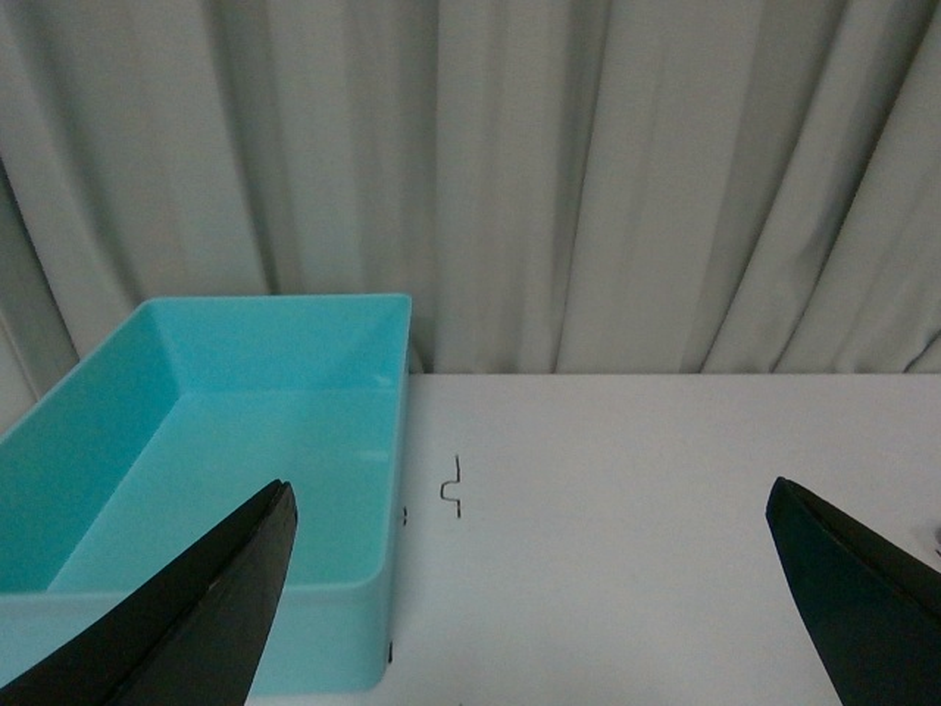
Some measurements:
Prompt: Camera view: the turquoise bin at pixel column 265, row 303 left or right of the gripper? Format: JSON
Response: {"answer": "left"}

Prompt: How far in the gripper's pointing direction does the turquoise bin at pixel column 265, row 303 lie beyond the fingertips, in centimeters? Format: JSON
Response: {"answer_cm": 37.9}

